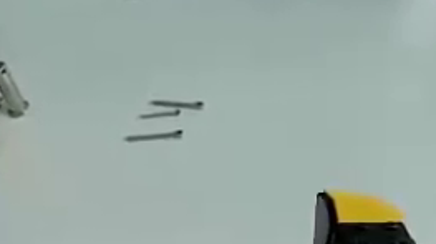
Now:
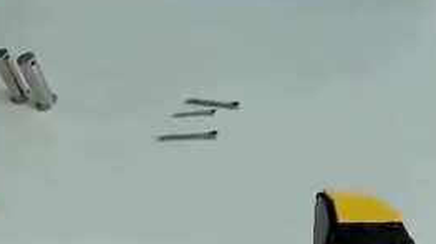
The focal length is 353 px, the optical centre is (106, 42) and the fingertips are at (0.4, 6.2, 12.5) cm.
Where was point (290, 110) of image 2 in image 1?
[255, 107]
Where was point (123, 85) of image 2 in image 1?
[92, 90]
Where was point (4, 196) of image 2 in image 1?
out of view
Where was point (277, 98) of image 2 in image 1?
[244, 96]
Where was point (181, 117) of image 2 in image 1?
[147, 118]
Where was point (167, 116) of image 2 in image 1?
[134, 117]
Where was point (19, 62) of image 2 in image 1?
out of view
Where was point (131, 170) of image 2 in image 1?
[101, 171]
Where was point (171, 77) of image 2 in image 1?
[138, 80]
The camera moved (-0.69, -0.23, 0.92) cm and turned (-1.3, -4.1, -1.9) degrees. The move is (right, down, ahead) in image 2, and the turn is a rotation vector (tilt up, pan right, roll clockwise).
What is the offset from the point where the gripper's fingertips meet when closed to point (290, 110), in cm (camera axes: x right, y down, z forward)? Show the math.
Same point in image 1: (255, 107)
Lens distortion: too large to triangulate
Estimated depth ≈ 28.5 cm
Right of the camera ≈ 16.6 cm
Down from the camera ≈ 6.1 cm
From the fingertips = (right, down, depth) − fingertips = (16.6, 6.1, 28.5) − (0.4, 6.2, 12.5) = (16.2, -0.1, 16.0) cm
Between the fingers? no
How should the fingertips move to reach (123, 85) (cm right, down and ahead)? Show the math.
Same point in image 1: (92, 90)
Lens distortion: small
With the camera's turn undone = (92, 90) rotated by (1.3, 4.1, 1.9) degrees = (116, 82)
Parallax in x = 116 − 123 = -7 px, too small to triangulate
Estimated depth ≈ 38.1 cm
Right of the camera = (x − centre x) × depth ÷ focal length = (123 − 106) × 38.1 ÷ 353 = 1.8 cm
Down from the camera = (y − centre y) × depth ÷ focal length = (85 − 42) × 38.1 ÷ 353 = 4.6 cm
From the fingertips = (right, down, depth) − fingertips = (1.8, 4.6, 38.1) − (0.4, 6.2, 12.5) = (1.4, -1.6, 25.6) cm
Between the fingers? no
